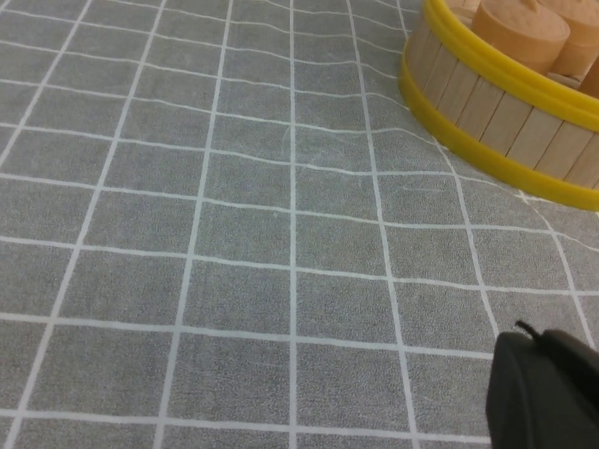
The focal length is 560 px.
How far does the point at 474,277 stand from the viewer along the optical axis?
28.4 centimetres

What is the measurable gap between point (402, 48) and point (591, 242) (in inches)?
8.52

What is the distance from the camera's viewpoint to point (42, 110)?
1.031 feet

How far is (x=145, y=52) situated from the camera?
377 mm

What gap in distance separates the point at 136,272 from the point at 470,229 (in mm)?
176

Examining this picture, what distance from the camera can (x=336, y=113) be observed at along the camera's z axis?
1.206 ft

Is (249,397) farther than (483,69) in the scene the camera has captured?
No

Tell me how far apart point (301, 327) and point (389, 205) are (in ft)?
0.334

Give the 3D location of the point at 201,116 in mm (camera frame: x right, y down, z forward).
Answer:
(-58, -64, 338)

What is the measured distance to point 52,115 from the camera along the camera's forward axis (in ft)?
1.028

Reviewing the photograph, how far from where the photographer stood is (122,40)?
381mm

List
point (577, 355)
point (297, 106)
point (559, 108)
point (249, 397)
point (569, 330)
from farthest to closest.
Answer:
point (297, 106) → point (559, 108) → point (569, 330) → point (249, 397) → point (577, 355)

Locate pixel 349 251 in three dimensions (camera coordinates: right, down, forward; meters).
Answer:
(0.025, 0.014, 0.280)

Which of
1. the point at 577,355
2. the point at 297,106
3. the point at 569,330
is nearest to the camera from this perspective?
the point at 577,355

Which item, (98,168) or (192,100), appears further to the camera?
(192,100)

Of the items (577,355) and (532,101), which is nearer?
(577,355)

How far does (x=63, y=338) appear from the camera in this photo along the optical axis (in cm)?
21.8

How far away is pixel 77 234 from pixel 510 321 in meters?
0.205

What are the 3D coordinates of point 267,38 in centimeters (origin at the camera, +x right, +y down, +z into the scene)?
(-2.3, -13.8, 42.2)

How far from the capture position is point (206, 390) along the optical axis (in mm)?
214

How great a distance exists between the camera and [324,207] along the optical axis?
300 millimetres

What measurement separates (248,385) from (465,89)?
0.741 ft

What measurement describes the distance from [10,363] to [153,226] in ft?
0.283
